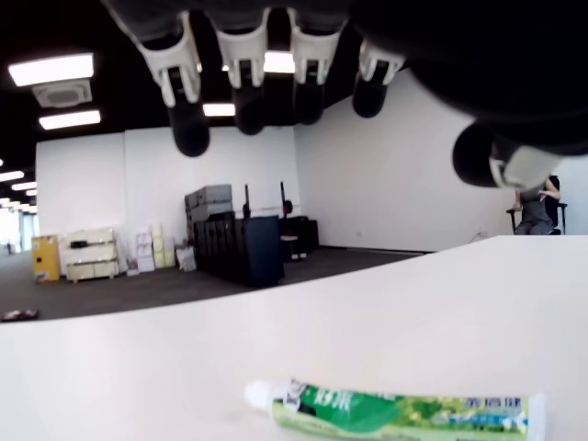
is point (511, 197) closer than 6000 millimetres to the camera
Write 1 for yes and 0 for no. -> 1
